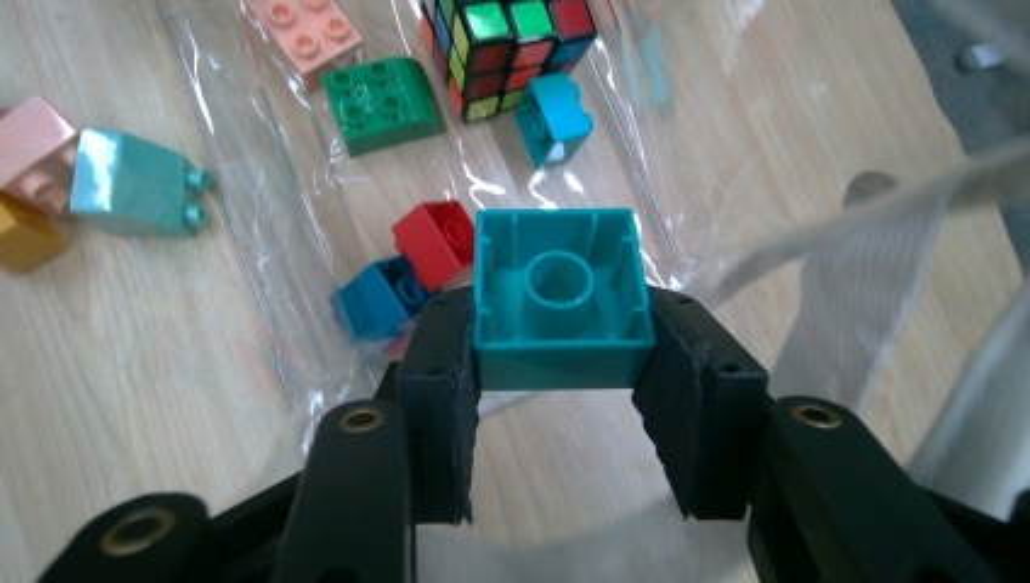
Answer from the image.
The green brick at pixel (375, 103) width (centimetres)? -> Approx. 4.5 cm.
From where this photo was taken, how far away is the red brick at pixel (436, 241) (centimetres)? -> Approx. 21.2 cm.
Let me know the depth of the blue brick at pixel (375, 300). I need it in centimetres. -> Approx. 20.8 cm.
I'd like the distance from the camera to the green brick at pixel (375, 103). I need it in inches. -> Approx. 9.0 in.
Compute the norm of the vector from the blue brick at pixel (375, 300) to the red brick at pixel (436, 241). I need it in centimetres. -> Approx. 3.3 cm.
